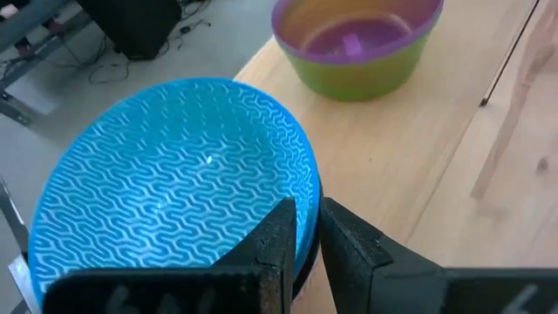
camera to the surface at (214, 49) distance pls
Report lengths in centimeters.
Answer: around 201.3 cm
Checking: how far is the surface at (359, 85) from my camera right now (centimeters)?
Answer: around 19.9 cm
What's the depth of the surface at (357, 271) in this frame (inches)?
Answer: around 2.6 in
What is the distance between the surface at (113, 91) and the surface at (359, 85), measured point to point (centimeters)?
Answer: around 235.7 cm
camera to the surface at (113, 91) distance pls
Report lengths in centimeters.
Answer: around 210.0 cm
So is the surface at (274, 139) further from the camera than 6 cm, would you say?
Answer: yes
